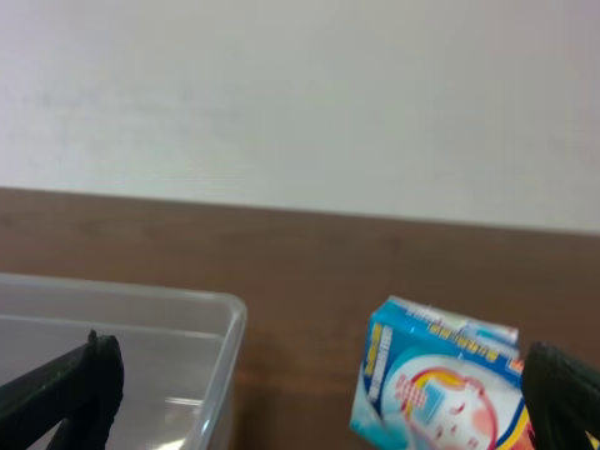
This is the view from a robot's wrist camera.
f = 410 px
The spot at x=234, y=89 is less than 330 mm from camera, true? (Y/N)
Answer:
N
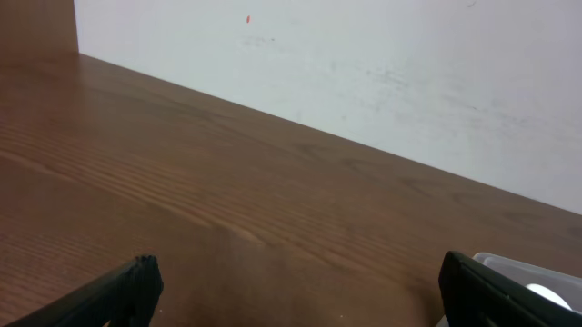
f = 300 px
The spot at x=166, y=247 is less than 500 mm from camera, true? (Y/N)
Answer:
Y
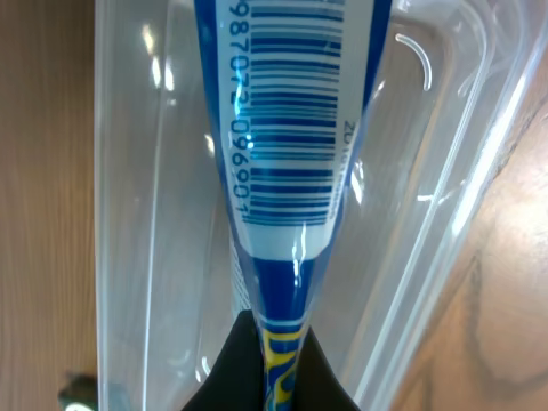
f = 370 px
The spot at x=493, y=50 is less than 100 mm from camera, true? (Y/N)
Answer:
N
